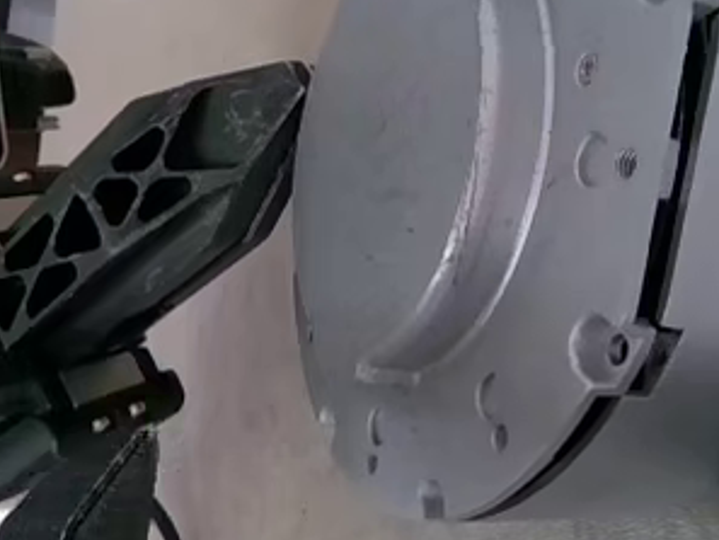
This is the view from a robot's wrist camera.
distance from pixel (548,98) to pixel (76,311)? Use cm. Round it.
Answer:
~9 centimetres
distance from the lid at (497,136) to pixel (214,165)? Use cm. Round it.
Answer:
~6 centimetres
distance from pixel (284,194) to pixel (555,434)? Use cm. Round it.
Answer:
~7 centimetres
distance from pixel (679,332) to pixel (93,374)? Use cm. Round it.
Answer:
~11 centimetres
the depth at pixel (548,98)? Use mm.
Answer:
~93 millimetres
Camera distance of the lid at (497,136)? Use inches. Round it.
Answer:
~4 inches
